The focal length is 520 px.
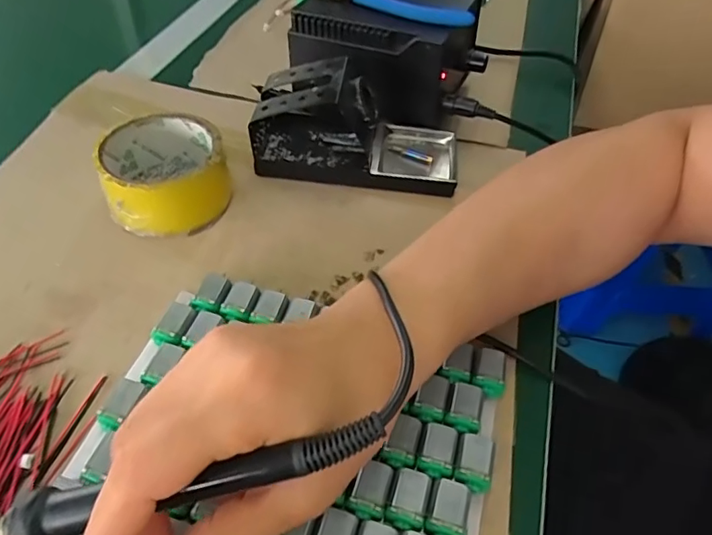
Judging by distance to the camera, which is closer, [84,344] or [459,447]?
[459,447]

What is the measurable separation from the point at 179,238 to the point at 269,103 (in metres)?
0.119

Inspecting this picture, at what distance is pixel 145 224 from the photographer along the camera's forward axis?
36.0 cm

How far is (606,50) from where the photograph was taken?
0.696 metres

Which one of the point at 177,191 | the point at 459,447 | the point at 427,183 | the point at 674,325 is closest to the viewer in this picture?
the point at 459,447

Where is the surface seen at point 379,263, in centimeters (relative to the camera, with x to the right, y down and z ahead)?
(1.7, -0.3, 36.5)

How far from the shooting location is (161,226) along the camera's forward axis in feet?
1.193

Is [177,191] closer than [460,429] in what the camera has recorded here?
No

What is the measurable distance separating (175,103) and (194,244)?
0.180m

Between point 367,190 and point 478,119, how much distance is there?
125mm

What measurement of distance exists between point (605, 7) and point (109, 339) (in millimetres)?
702

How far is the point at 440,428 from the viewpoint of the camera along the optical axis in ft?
0.903

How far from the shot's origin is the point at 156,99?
473mm

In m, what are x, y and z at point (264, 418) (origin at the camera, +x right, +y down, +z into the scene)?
(-0.032, 0.052, 0.180)

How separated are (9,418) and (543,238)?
30.3cm

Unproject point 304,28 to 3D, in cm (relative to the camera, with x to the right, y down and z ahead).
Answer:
(-4.3, -20.0, 43.4)

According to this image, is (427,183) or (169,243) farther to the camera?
(427,183)

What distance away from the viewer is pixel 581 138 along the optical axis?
0.340 m

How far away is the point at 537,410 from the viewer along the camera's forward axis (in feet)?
1.022

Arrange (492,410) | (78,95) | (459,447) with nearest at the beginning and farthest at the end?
1. (459,447)
2. (492,410)
3. (78,95)

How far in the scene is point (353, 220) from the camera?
0.392m

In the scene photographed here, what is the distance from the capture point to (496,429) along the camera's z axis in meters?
0.291

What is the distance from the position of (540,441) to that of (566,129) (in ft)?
1.262
